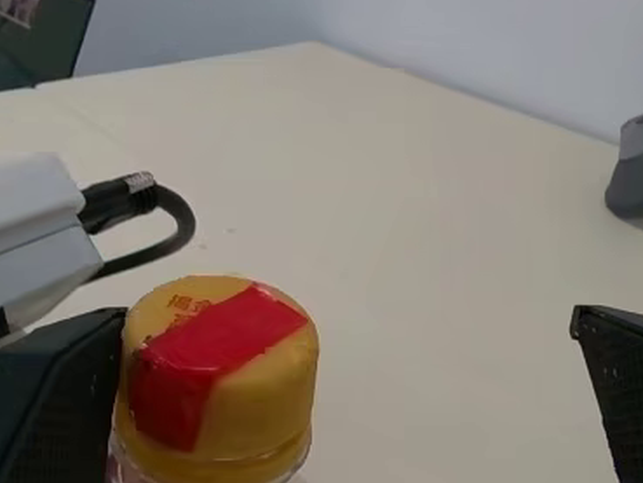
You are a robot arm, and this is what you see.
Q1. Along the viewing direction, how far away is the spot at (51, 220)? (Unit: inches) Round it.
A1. 5 inches

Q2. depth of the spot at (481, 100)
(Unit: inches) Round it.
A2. 32 inches

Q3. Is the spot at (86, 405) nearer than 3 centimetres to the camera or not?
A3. nope

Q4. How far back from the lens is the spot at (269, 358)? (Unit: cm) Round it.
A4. 9 centimetres

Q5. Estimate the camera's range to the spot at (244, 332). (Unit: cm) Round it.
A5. 10 centimetres

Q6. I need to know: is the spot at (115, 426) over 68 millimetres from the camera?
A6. yep

